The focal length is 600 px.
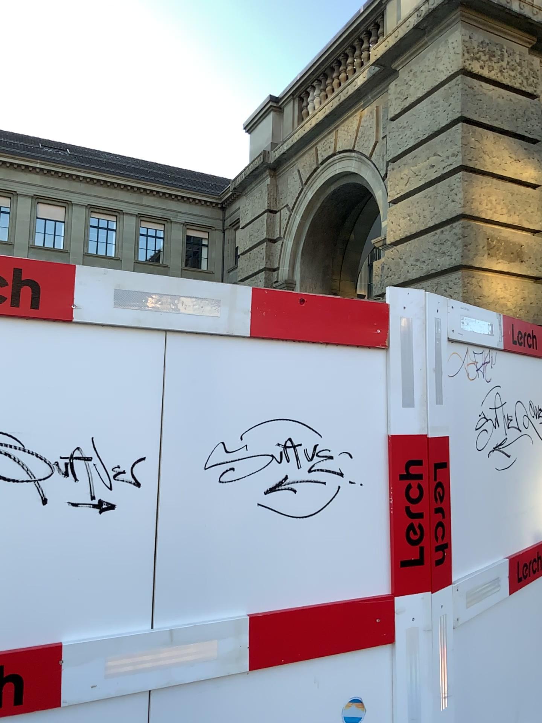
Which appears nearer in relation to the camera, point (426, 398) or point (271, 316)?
point (271, 316)

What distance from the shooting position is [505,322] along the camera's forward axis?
8.24 ft

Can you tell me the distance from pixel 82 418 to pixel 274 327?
23.6 inches

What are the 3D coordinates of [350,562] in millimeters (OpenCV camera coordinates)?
(247, 641, 1849)

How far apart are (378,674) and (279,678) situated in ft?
1.09

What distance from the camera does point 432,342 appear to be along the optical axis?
2.16 meters

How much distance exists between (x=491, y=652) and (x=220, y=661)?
123 centimetres

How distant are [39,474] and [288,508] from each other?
0.72 m

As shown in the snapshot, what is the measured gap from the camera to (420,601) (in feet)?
6.56

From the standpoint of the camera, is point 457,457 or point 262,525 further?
point 457,457

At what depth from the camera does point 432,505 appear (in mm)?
2121

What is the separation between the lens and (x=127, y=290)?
1.61 m

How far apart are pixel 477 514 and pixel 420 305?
3.08 feet

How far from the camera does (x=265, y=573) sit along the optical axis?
5.85ft

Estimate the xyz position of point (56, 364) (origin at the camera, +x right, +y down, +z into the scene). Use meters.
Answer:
(-0.55, 0.03, 1.54)

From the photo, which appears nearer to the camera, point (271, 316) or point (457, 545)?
point (271, 316)

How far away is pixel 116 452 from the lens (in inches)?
63.7

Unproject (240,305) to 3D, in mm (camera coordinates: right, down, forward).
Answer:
(-87, -142, 1750)

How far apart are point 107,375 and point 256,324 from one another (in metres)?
0.45

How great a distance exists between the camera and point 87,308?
1557 mm

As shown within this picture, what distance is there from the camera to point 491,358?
2.51 meters
